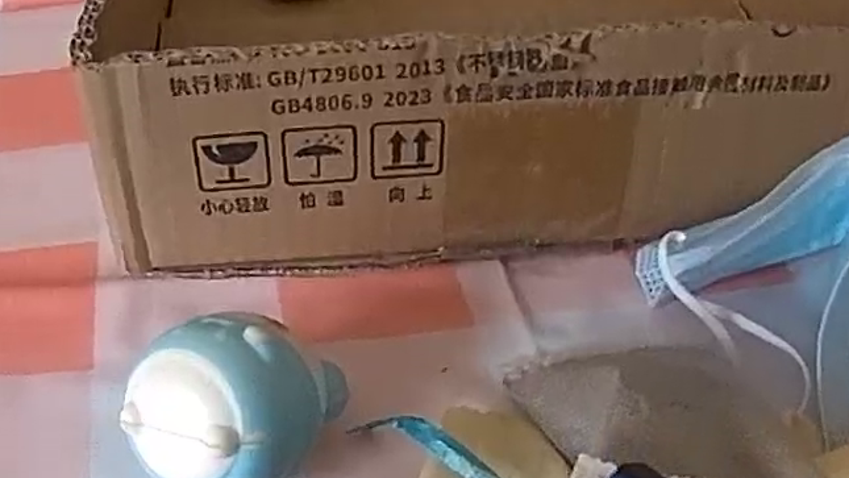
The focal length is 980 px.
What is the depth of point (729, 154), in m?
0.274
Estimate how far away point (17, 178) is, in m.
0.347
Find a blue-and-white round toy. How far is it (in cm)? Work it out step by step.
Position in the image: (223, 415)
Edge pixels: (148, 347), (298, 464)
Apparent size = √((298 - 148)² + (464 - 347)²) = 190 px
Actual size ≈ 4.3 cm
Depth = focal length · actual size / apparent size = 980 · 4.3 / 190 = 22.2 cm
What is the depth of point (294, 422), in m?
0.220
